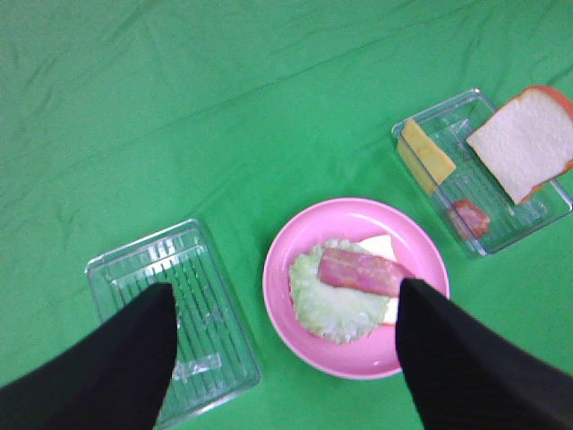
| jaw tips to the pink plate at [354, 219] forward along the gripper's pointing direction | 0.401 m |
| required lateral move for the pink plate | right |
